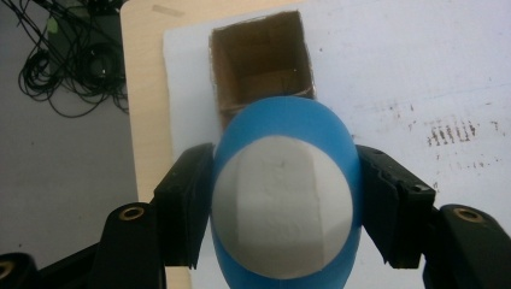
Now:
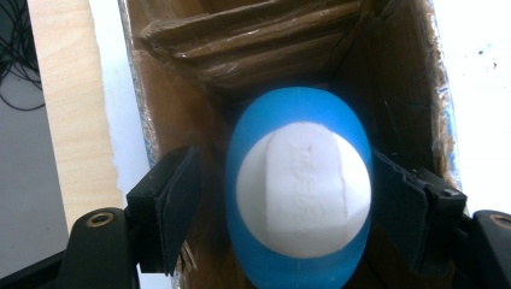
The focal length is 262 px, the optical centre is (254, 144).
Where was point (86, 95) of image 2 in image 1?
[157, 117]
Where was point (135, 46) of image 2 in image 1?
[219, 113]
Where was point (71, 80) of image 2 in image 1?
[148, 107]
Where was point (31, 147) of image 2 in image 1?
[72, 148]
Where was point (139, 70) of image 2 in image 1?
[221, 122]
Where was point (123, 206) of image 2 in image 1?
hidden
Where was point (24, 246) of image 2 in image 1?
[59, 231]
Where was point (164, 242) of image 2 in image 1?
on the gripper
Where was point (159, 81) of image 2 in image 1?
[225, 125]
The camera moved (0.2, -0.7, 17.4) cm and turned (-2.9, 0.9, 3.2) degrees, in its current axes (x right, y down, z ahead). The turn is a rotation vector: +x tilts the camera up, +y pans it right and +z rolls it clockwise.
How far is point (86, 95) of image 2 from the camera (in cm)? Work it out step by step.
In image 1: (157, 117)
Lens distortion: small
Corrected for the turn = (157, 117) rotated by (2.9, -0.9, -3.2) degrees = (150, 109)
Disparity in x = 150 - 86 = 64 px
Pixels from centre = 150 - 254 = -104 px
Depth = (focal length * move right - pixels from centre * move ahead) / disparity = (262 * 0.2 - (-104) * 17.4) / 64 = (52.4 - (-1809.6)) / 64 = 1862 / 64 = 29.1 cm
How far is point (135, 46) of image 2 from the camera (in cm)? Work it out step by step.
In image 1: (219, 113)
Lens distortion: small
Corrected for the turn = (219, 113) rotated by (2.9, -0.9, -3.2) degrees = (212, 102)
Disparity in x = 212 - 135 = 77 px
Pixels from centre = 212 - 254 = -42 px
Depth = (focal length * move right - pixels from centre * move ahead) / disparity = (262 * 0.2 - (-42) * 17.4) / 77 = (52.4 - (-730.8)) / 77 = 783.2 / 77 = 10.2 cm
